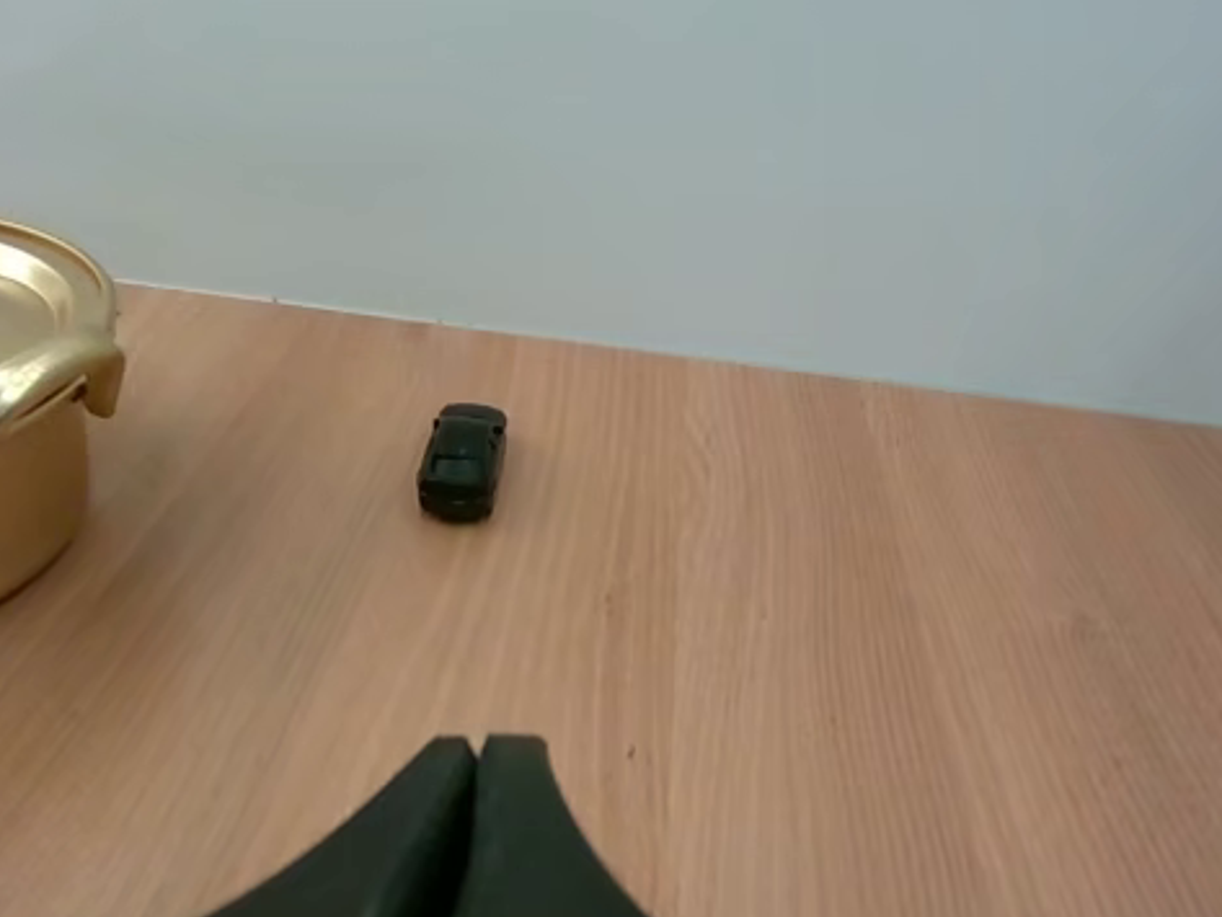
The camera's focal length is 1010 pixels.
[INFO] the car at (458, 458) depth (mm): 358
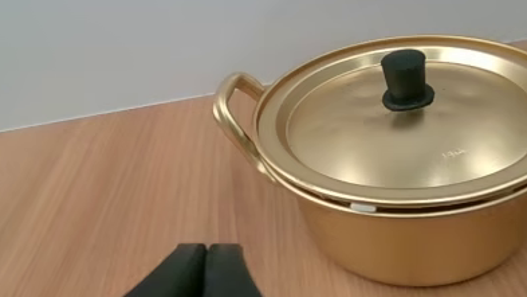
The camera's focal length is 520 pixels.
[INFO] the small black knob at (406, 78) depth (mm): 267
